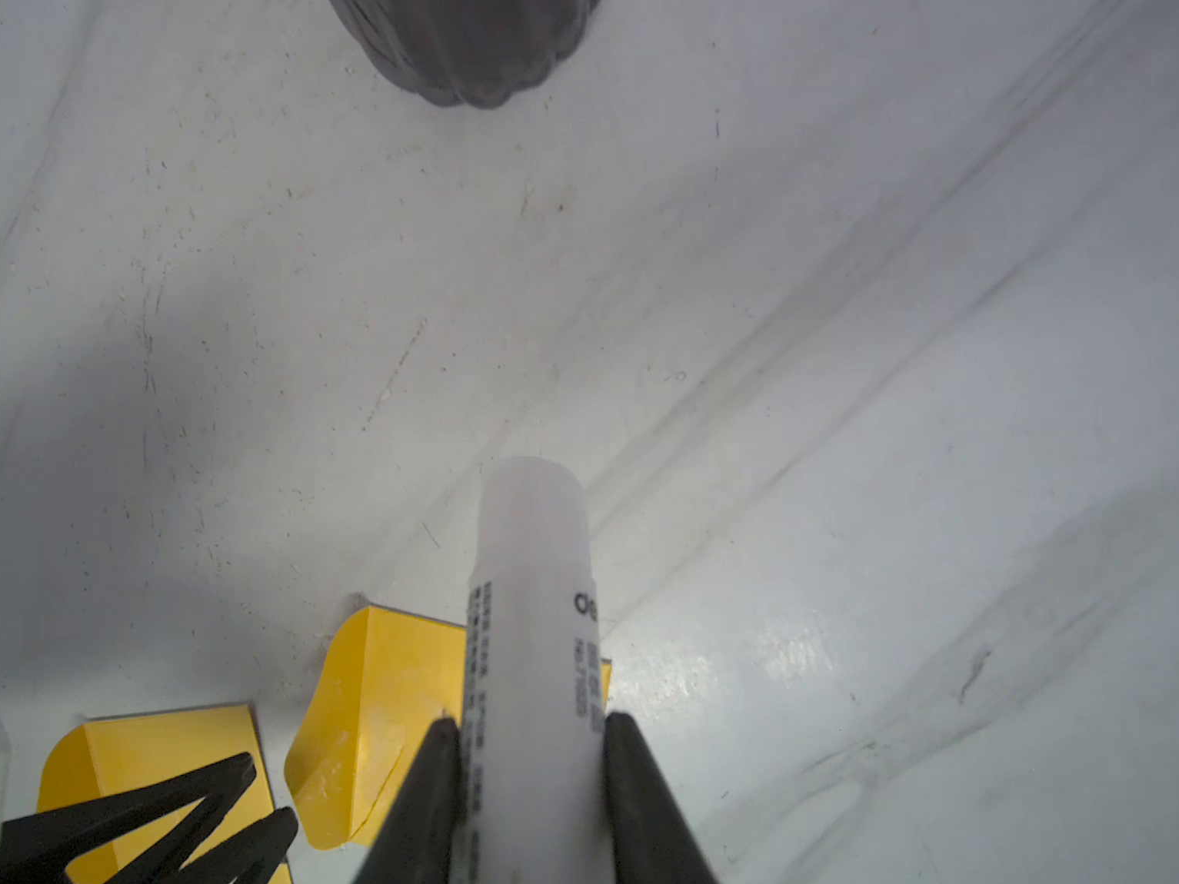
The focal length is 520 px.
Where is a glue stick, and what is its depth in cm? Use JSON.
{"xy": [533, 837], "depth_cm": 6.9}
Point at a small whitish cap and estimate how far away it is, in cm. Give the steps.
Location: (533, 504)
Edge pixels: (479, 514), (586, 513)
Apparent size = √((586 − 479)² + (514 − 513)²) = 107 px
Physical size ≈ 2.2 cm
Depth = focal length × physical size ÷ apparent size = 520 × 2.2 ÷ 107 = 10.7 cm
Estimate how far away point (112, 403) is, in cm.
26.3
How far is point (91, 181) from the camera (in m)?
0.25
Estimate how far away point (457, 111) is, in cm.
21.1
